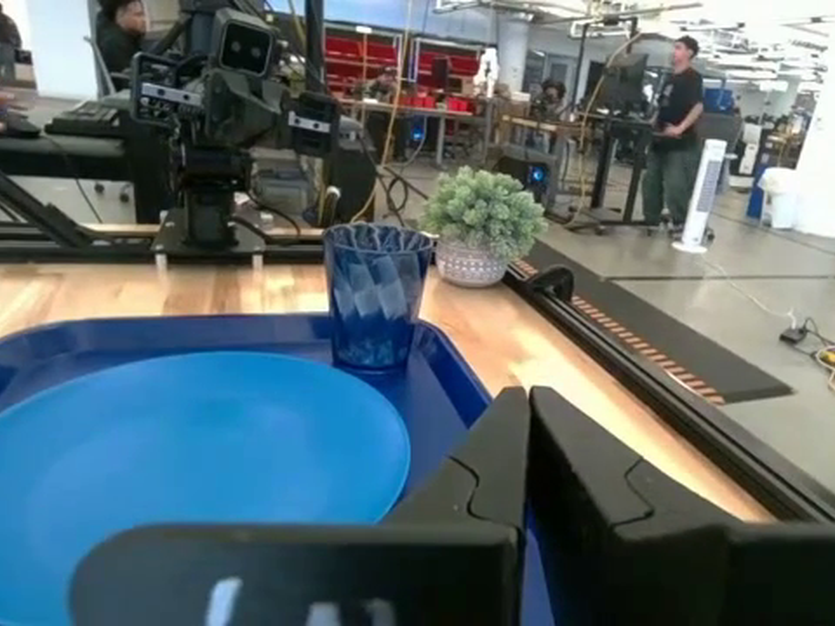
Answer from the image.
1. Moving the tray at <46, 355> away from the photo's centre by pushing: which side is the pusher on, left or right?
right
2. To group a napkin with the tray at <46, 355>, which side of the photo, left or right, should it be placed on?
left
